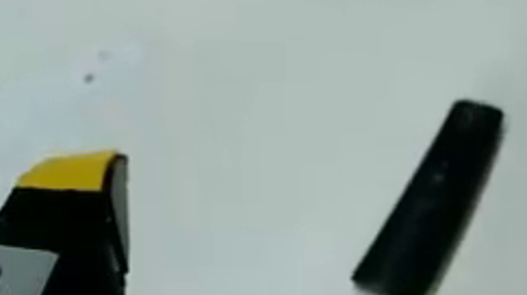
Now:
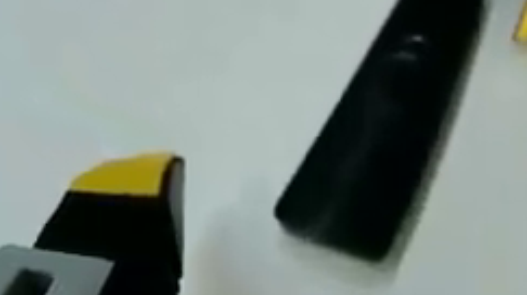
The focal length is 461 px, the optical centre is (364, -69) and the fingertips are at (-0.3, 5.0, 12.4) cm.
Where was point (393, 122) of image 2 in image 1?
[431, 212]
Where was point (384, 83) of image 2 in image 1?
[426, 191]
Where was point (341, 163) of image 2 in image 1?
[395, 240]
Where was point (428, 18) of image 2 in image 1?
[456, 150]
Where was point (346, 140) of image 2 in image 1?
[399, 225]
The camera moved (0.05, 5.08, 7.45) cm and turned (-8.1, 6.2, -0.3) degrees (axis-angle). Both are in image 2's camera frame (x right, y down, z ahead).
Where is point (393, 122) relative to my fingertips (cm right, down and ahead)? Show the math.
In image 1: (431, 212)
Lens distortion: too large to triangulate
Depth by eye ≈ 15.2 cm
Right of the camera ≈ 1.0 cm
Down from the camera ≈ 6.7 cm
From the fingertips = (right, down, depth) - fingertips = (1.0, 6.7, 15.2) - (-0.3, 5.0, 12.4) = (1.3, 1.7, 2.8) cm
Would the fingertips close on that exact spot? no
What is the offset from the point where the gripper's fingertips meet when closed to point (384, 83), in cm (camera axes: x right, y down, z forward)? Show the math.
In image 1: (426, 191)
Lens distortion: too large to triangulate
Depth by eye ≈ 16.7 cm
Right of the camera ≈ 0.8 cm
Down from the camera ≈ 5.7 cm
From the fingertips = (right, down, depth) - fingertips = (0.8, 5.7, 16.7) - (-0.3, 5.0, 12.4) = (1.1, 0.7, 4.3) cm
Would the fingertips close on that exact spot? no
